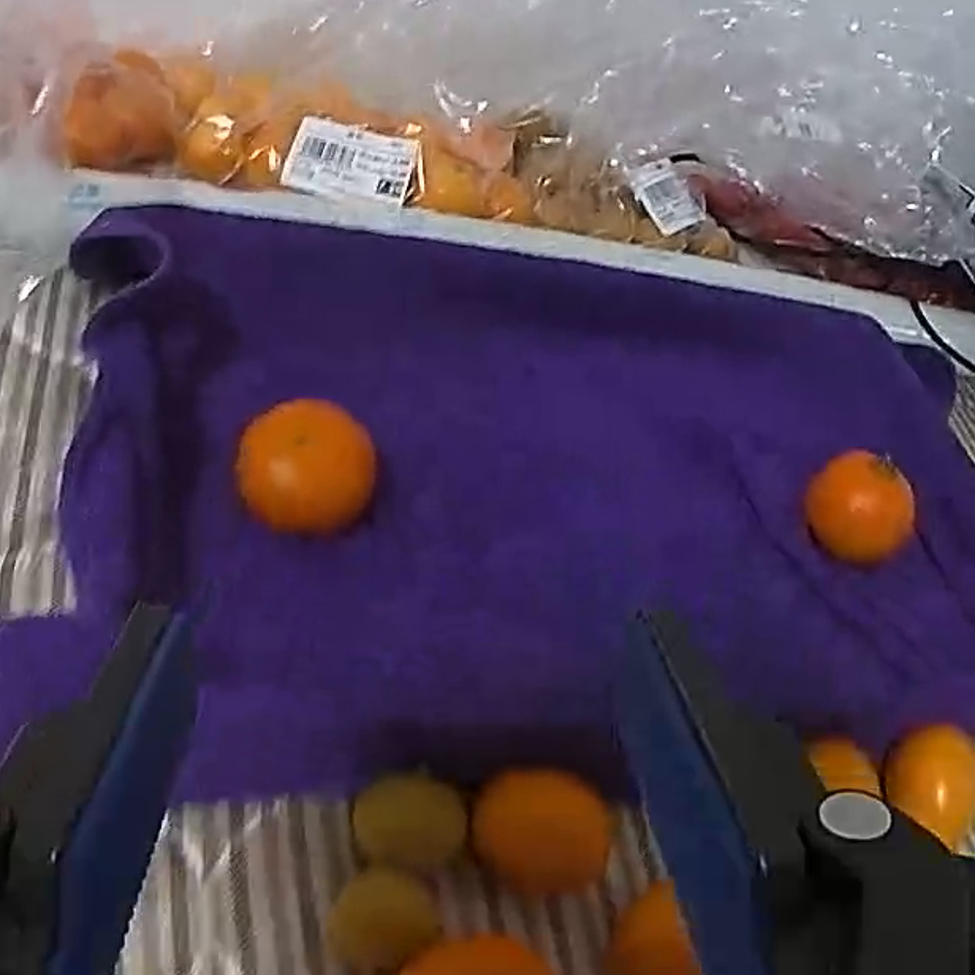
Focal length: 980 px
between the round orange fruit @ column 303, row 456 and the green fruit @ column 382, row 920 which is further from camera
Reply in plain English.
The round orange fruit is the more distant one.
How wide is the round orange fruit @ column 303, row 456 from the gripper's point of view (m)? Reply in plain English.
That'd be about 0.04 meters.
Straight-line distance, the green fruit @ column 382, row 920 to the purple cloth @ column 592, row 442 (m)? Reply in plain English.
Around 0.21 meters.
